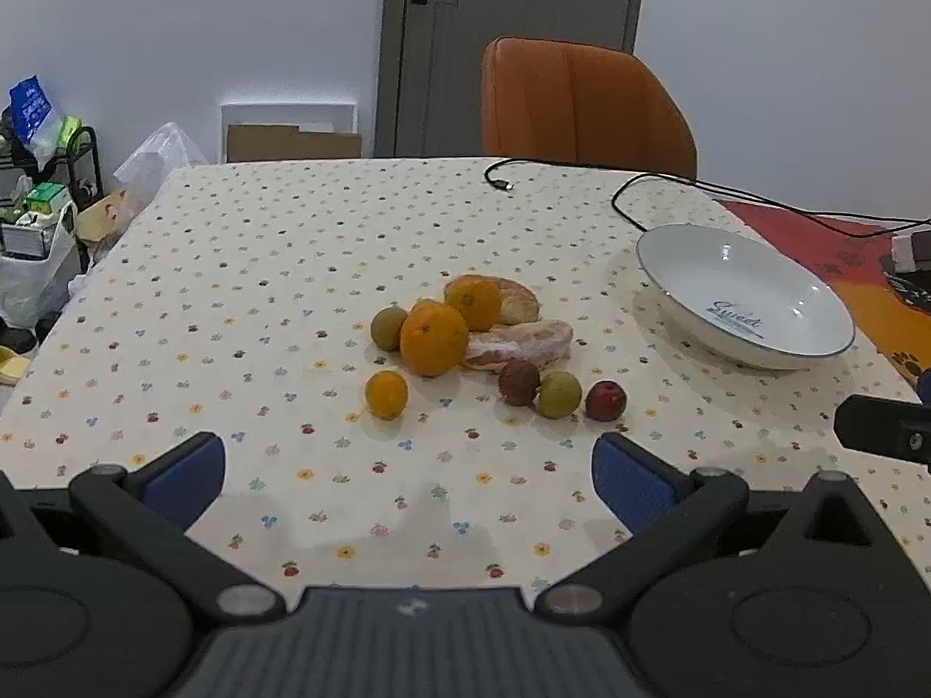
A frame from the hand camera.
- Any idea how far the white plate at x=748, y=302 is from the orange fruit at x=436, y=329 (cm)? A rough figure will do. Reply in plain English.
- A string stretched from the white plate at x=748, y=302 to the orange fruit at x=436, y=329 would measure 32 centimeters.
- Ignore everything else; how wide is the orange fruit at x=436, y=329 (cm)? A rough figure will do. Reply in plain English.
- To grasp the orange fruit at x=436, y=329, the gripper must open about 4 centimeters.
